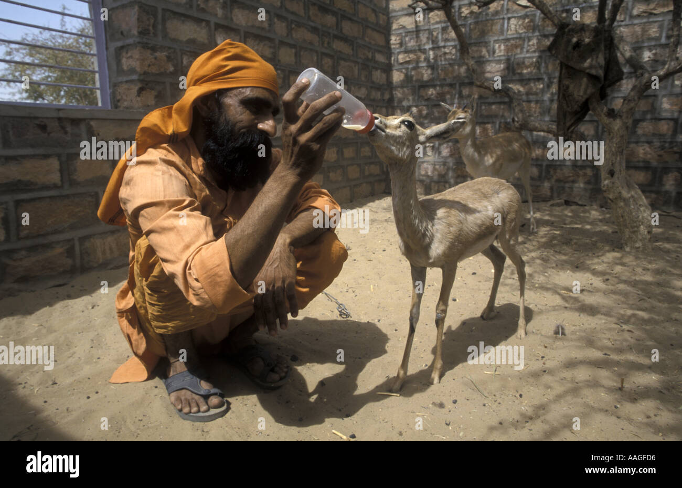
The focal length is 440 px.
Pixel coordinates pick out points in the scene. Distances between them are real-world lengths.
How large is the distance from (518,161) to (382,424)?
5.58 metres

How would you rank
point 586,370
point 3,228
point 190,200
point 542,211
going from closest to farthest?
1. point 190,200
2. point 586,370
3. point 3,228
4. point 542,211

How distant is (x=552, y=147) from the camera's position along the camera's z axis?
7.42m

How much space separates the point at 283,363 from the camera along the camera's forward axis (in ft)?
9.06

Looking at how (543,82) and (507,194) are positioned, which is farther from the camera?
(543,82)

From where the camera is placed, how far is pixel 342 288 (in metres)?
4.21

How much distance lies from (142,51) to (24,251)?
217 centimetres

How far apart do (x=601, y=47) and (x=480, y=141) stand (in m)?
2.12

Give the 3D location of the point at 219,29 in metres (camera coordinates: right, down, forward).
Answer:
(-1.42, -2.51, 5.09)

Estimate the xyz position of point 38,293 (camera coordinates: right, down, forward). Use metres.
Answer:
(-2.52, 0.41, 3.61)

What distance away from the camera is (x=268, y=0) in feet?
18.9

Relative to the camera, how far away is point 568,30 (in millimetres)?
5137

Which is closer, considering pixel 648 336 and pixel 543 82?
pixel 648 336

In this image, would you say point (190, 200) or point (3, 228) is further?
point (3, 228)

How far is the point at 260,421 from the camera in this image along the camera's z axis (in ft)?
7.63

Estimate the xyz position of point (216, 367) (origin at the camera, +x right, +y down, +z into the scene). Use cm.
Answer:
(-79, 79, 278)

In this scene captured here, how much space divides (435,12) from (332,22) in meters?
2.41

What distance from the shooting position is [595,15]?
703 centimetres

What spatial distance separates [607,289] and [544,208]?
367cm

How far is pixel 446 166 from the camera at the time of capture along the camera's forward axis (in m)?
8.66

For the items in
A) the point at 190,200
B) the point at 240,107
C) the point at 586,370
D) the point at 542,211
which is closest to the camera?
the point at 190,200

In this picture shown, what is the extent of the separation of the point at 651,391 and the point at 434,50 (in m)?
7.56

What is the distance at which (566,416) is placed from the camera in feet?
7.82
